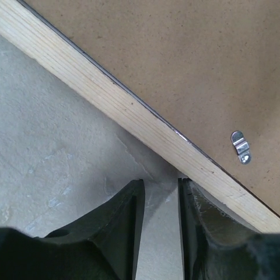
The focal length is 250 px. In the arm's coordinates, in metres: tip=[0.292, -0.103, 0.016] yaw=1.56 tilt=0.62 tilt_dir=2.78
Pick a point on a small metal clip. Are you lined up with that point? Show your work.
Small metal clip: at (241, 146)
Going straight down, the gripper lands at: (160, 180)
Error right in the picture ≈ 0.050 m
Error up in the picture ≈ 0.020 m
Picture right, in the arm's axes = (cos(yaw), sin(yaw)) = (cos(1.56), sin(1.56)) = (0.011, 1.000)
Picture up, in the arm's axes = (-sin(yaw), cos(yaw)) = (-1.000, 0.011)
Move = error right * picture right + error up * picture up = 0.050 * (0.011, 1.000) + 0.020 * (-1.000, 0.011) = (-0.019, 0.050) m
New position = tip + move = (0.292, -0.103) + (-0.019, 0.050) = (0.273, -0.053) m
Distance to move = sqrt((-0.019)^2 + 0.050^2) = 0.053 m
Lined up (within 0.02 m)? 0.053 >= 0.02, so no
